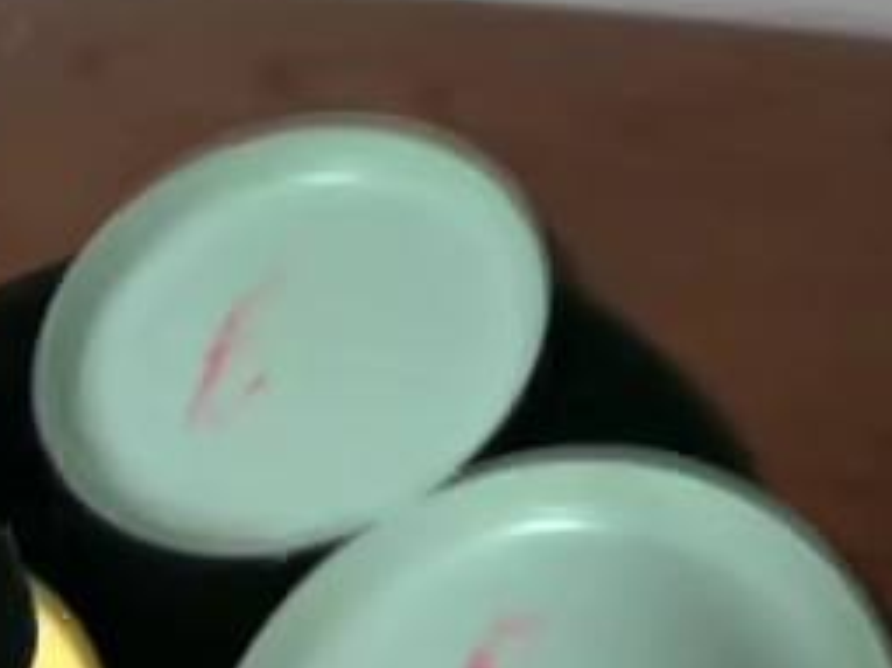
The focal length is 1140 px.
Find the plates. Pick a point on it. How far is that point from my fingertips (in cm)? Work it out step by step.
Where the fingertips would meet: pixel (554, 597), depth ~ 9.5 cm
Plates: pixel (288, 334), depth ~ 42.1 cm
Forward = object depth - fingertip depth = 42.1 - 9.5 = 32.6 cm
Right of the fingertips ~ -9.9 cm
Down from the fingertips ~ 2.2 cm
Straight-line distance = sqrt(forward**2 + right**2 + down**2) = sqrt(32.6**2 + (-9.9)**2 + 2.2**2) = 34.1 cm
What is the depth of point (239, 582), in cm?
36.1
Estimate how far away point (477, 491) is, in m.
0.355
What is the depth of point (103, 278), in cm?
42.8
